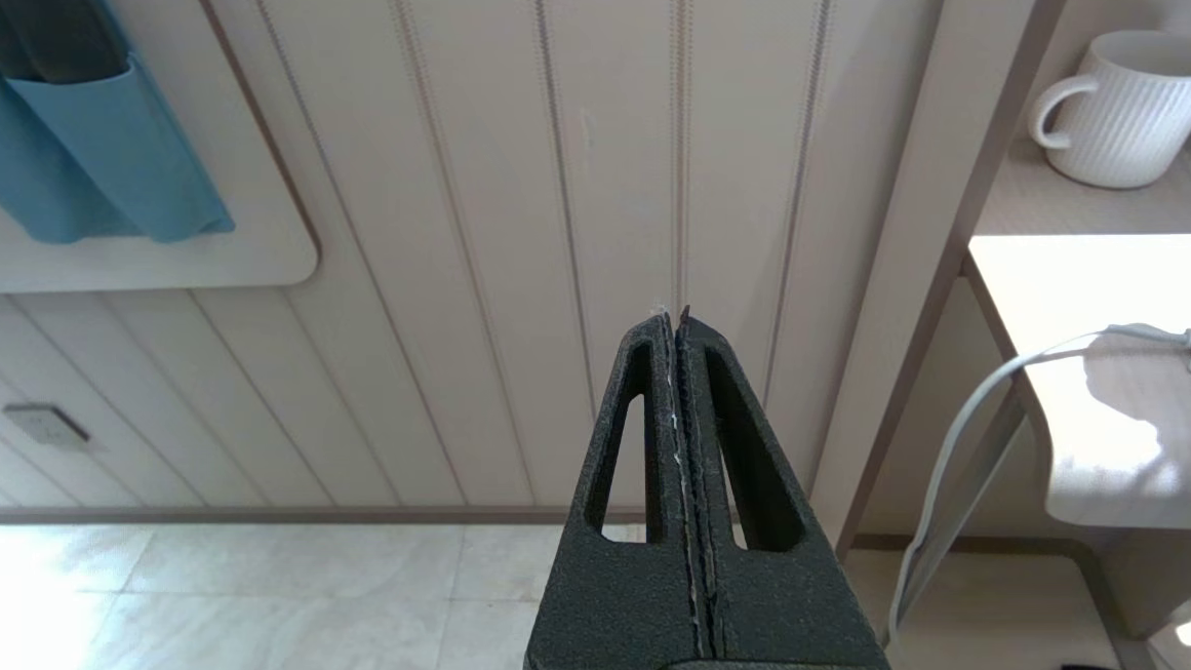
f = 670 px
**Would you mind estimating how wide the white mug is? Don't use digits.**
four inches

